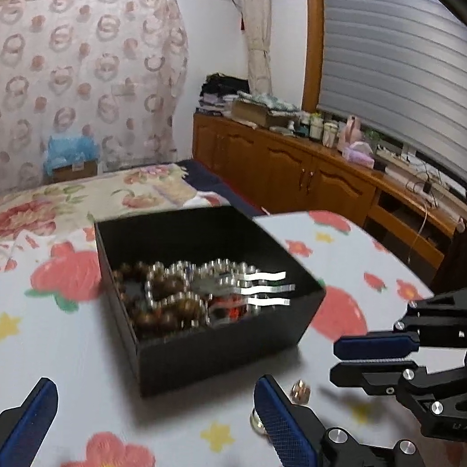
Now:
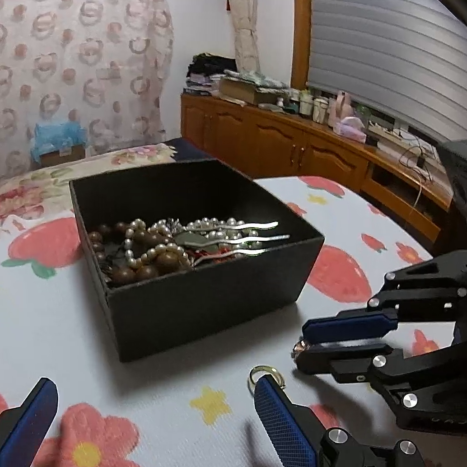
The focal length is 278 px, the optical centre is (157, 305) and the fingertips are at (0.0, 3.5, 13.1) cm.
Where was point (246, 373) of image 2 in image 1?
[250, 409]
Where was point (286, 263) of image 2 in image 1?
[290, 316]
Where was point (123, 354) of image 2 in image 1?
[143, 391]
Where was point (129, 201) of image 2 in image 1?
[148, 241]
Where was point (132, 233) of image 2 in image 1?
[152, 278]
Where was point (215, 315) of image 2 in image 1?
[225, 359]
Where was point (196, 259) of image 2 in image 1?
[210, 305]
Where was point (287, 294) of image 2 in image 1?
[291, 336]
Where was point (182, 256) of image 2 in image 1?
[198, 306]
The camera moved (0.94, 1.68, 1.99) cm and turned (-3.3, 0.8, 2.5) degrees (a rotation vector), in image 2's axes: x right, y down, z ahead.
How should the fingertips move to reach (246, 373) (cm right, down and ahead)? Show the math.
Same point in image 1: (250, 409)
Lens distortion: too large to triangulate
Estimated depth ~ 14.5 cm
Right of the camera ~ 4.9 cm
Down from the camera ~ 3.8 cm
From the fingertips = (right, down, depth) - fingertips = (4.9, 3.8, 14.5) - (0.0, 3.5, 13.1) = (4.9, 0.3, 1.4) cm
Between the fingers? maybe
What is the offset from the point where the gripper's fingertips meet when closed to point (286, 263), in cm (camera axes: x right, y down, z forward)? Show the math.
Same point in image 1: (290, 316)
Lens distortion: too large to triangulate
Estimated depth ~ 13.8 cm
Right of the camera ~ 7.0 cm
Down from the camera ~ -2.3 cm
From the fingertips = (right, down, depth) - fingertips = (7.0, -2.3, 13.8) - (0.0, 3.5, 13.1) = (7.0, -5.8, 0.7) cm
Between the fingers? no
